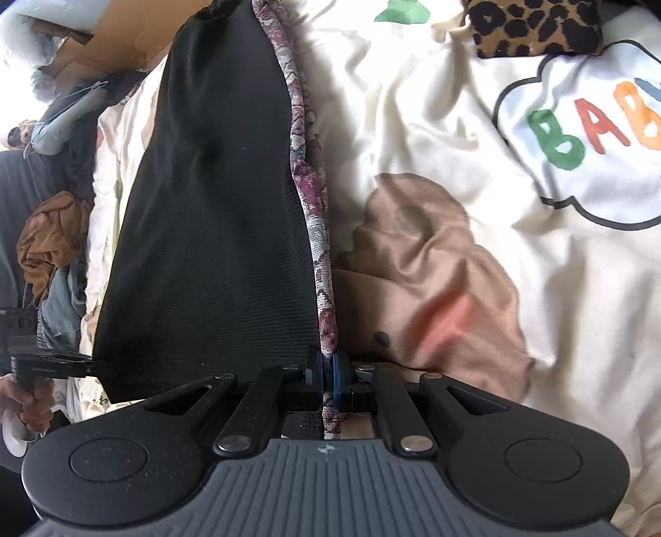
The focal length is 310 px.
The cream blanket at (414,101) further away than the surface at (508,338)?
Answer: yes
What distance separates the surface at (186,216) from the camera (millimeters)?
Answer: Roughly 259 millimeters from the viewpoint.
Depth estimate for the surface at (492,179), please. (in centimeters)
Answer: Somewhere near 15.3 centimeters.
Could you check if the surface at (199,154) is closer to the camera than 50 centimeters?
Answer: yes
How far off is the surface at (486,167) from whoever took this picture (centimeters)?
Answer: The depth is 15.5 centimeters.
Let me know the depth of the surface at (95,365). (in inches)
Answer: 10.8 inches, roughly.
